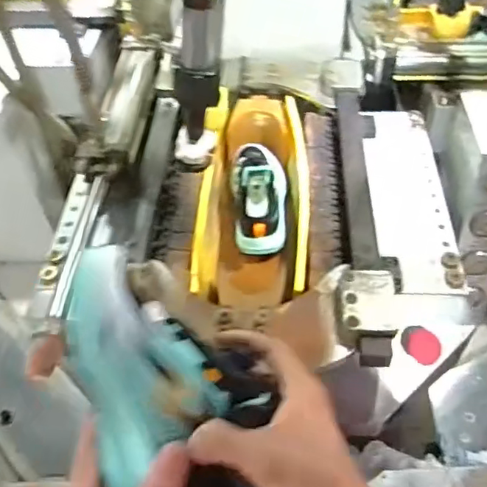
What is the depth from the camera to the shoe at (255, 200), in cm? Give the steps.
Opposite edges: (257, 143), (264, 258)
True span parallel to the image plane ≈ 18.1 cm
Span in pixels = √((264 − 257)² + (258 − 143)²) = 115 px
Focal length ≈ 550 px
Distance from the camera = focal length × true span ÷ span in pixels = 550 × 18.1 ÷ 115 = 86.6 cm
